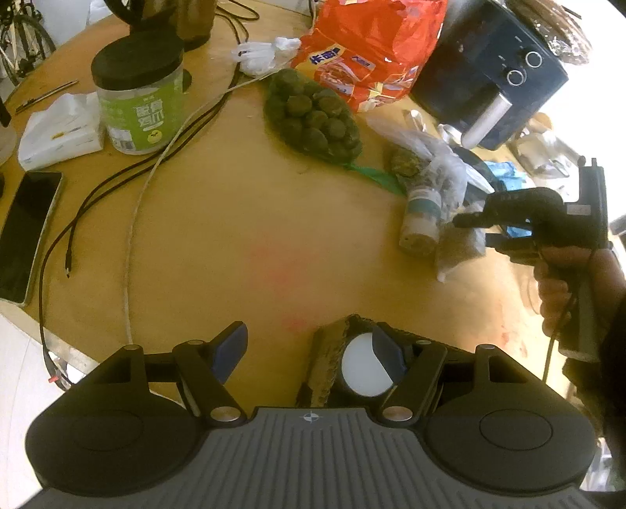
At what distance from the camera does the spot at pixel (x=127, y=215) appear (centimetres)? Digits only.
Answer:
25.8
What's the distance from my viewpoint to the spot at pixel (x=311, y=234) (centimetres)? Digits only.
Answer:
31.7
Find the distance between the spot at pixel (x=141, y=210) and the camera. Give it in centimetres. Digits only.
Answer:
26.5
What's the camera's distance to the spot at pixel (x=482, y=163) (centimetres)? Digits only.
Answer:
46.1
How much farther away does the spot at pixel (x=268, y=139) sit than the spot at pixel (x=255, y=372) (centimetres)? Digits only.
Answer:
9.1
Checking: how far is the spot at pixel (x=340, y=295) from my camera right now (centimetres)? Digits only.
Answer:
30.4
